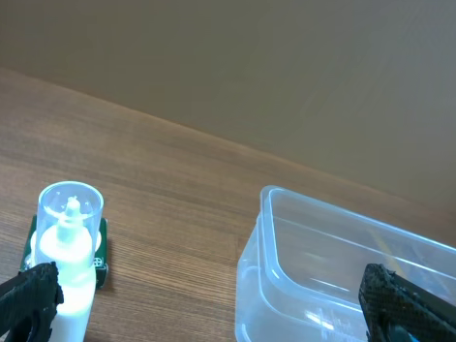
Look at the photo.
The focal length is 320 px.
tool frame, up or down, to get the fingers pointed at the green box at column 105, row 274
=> It's down.
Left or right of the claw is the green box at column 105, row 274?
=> Left, no doubt.
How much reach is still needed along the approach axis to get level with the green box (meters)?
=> 0.127 metres in the pointing direction.
